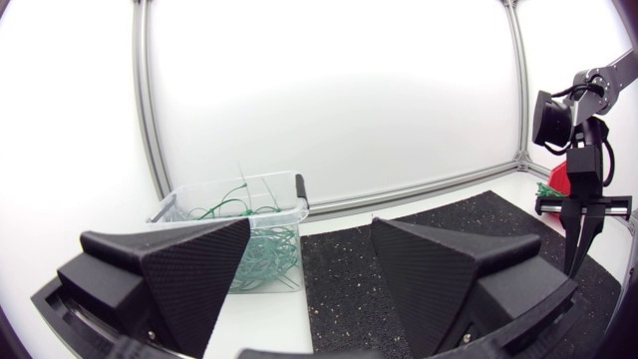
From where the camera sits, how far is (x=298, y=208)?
29.8 cm

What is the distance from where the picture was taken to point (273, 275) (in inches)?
13.22

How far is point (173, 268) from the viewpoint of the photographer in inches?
1.91

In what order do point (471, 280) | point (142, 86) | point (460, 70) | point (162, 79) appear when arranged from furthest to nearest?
1. point (460, 70)
2. point (162, 79)
3. point (142, 86)
4. point (471, 280)

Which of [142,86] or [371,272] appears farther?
[142,86]

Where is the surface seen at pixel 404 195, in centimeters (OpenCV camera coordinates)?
(27.4, 9.7, 61.1)

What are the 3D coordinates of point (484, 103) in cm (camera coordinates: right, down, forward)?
(63.0, -21.3, 61.3)

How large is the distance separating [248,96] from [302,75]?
14.5 cm

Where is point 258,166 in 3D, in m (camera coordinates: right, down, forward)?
(-0.135, 0.009, 0.588)

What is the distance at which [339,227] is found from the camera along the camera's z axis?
549 mm

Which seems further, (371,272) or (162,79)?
(162,79)

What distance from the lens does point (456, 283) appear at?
0.040 m

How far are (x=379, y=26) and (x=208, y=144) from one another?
0.562 metres

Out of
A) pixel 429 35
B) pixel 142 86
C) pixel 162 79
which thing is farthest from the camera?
pixel 429 35

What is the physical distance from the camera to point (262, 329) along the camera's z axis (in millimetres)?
272

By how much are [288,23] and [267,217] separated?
1.550ft

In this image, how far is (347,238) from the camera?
475 millimetres

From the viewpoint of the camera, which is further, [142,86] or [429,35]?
[429,35]

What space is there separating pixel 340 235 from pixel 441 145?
0.436m

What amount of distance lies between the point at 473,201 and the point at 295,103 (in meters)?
0.564

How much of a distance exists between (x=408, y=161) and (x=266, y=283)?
514mm

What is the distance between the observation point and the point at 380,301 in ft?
0.964

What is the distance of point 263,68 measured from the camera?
20.49 inches
